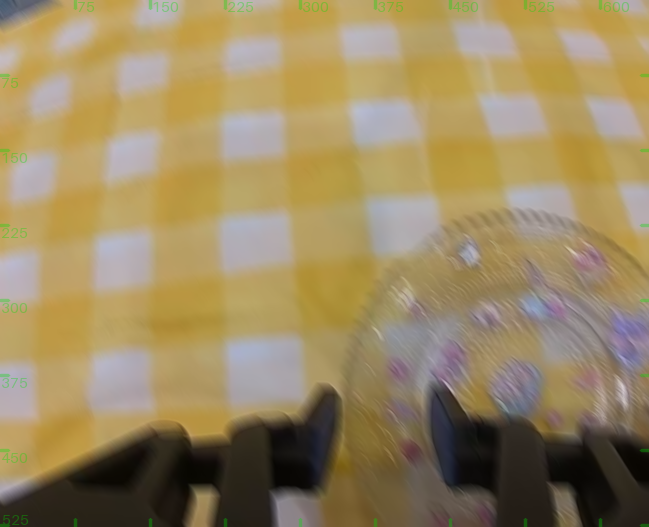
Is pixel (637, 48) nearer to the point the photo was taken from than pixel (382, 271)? no
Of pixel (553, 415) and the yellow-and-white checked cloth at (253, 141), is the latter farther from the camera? yes
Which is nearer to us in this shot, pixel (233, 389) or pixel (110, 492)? That's pixel (110, 492).
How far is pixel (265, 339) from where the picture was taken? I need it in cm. Roughly 19.2 centimetres from the viewpoint.
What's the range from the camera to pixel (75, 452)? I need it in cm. Its depth is about 17.9 centimetres.
